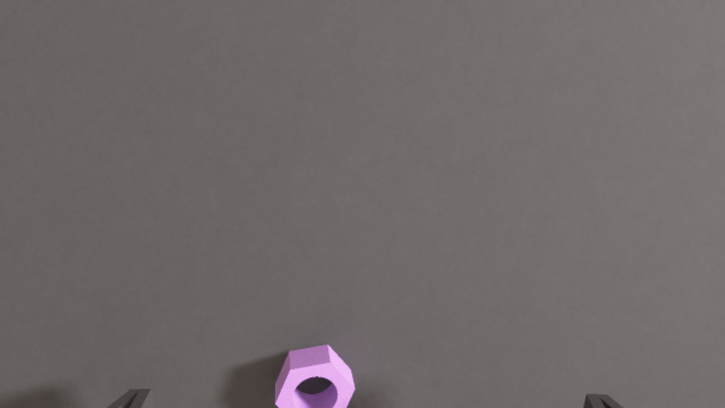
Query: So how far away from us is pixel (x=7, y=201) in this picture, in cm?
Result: 9.7 cm
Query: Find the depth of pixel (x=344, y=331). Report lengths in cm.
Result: 11.3 cm
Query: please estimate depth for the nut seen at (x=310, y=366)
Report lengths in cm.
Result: 10.6 cm
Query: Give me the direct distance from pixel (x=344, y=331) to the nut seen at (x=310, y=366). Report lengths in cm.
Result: 1.0 cm
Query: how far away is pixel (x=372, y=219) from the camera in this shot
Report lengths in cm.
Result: 10.8 cm
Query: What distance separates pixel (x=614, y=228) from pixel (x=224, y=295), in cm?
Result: 7.6 cm
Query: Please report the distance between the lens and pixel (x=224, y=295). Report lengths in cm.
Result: 10.8 cm
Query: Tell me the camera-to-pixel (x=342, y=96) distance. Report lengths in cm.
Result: 10.1 cm
